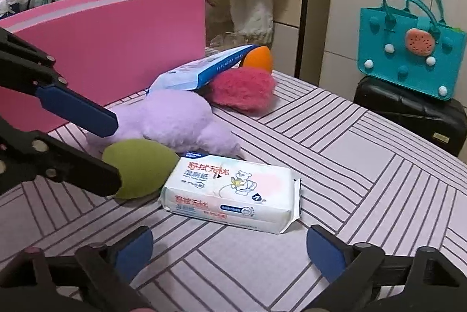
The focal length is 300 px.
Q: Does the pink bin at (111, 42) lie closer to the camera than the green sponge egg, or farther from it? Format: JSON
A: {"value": "farther"}
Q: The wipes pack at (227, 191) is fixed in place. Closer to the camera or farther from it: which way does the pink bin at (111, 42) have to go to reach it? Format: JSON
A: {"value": "closer"}
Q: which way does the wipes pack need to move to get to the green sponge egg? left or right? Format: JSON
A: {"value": "left"}
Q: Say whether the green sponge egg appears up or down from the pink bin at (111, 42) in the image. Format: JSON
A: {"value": "down"}
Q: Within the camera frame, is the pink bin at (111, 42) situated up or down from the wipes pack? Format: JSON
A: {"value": "up"}
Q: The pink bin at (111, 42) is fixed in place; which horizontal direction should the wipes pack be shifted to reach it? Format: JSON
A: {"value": "left"}
